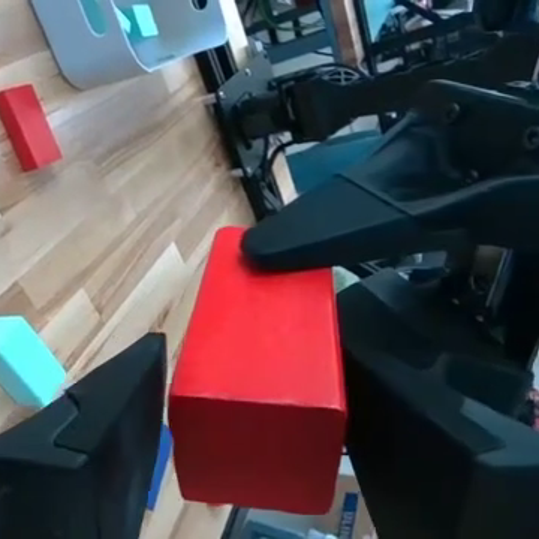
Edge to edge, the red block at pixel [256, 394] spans 3.0 cm.
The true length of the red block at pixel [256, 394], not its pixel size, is 4.9 cm.
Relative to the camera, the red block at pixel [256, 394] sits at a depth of 8.5 cm.
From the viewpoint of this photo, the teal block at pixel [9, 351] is 32.5 cm away.
